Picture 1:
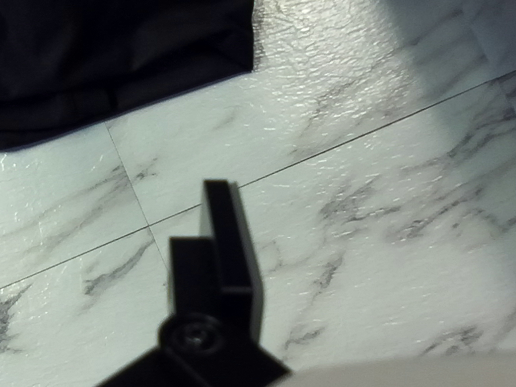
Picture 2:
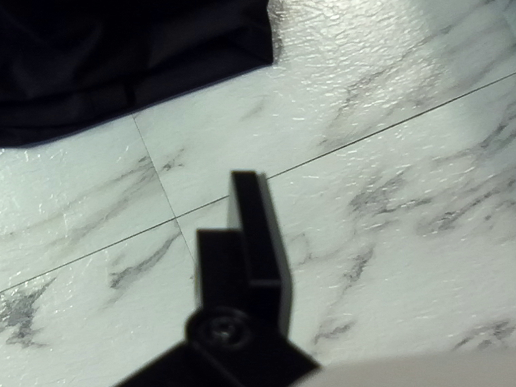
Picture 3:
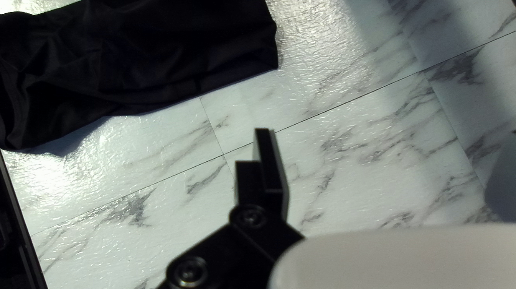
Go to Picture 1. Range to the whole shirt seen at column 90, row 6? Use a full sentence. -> The distance between the lens and the whole shirt seen at column 90, row 6 is 54.7 cm.
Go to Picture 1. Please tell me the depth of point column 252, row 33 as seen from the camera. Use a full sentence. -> The z-distance from the camera to point column 252, row 33 is 59.2 cm.
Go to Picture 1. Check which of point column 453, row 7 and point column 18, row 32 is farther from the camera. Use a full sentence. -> Of the pair point column 453, row 7 and point column 18, row 32, the one farther out is point column 453, row 7.
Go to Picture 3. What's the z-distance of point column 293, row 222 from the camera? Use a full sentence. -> Point column 293, row 222 sits 57.1 cm from the camera.
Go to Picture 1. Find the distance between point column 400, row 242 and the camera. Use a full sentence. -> The camera is separated from point column 400, row 242 by 59.0 cm.
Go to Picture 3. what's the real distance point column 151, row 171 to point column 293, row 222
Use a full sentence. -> distance from point column 151, row 171 to point column 293, row 222 is roughly 21.4 cm
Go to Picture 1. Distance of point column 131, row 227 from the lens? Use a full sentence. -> Looking through the camera, point column 131, row 227 is about 57.1 cm away.
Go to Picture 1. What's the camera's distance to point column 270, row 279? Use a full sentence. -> Point column 270, row 279 appears at a camera distance of 57.6 cm.
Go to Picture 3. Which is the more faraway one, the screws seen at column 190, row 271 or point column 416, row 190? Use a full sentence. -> Between the screws seen at column 190, row 271 and point column 416, row 190, the object deeper in the scene is point column 416, row 190.
